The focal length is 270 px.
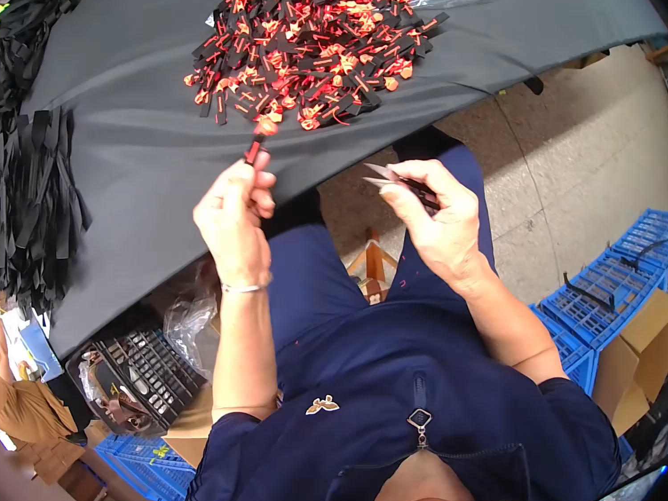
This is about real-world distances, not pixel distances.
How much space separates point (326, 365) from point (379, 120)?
0.318 m

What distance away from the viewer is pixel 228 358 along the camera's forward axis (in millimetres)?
276

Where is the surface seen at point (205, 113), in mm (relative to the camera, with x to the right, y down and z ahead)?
(-161, -176, 288)

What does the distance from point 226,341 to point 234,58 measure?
1.054ft

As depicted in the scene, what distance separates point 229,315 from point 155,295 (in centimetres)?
73.8

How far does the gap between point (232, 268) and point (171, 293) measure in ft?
2.447

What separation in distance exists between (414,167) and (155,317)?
89.2 cm

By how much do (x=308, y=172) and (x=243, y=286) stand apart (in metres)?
0.142

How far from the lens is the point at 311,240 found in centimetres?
41.4

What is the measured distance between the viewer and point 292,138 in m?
0.285

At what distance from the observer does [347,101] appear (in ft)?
0.829

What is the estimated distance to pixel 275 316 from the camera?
407 millimetres

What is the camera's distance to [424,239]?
23.0cm

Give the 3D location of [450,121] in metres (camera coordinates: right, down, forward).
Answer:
(0.468, -0.498, 0.922)

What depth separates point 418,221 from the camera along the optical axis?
8.95 inches

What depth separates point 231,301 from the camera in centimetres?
25.0

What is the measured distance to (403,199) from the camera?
0.223 m

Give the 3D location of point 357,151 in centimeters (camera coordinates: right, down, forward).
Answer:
(2.7, -10.9, 28.6)
